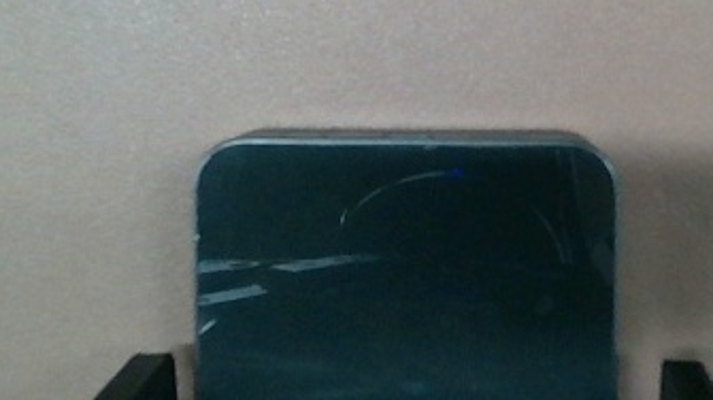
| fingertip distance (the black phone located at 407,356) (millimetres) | 26 |
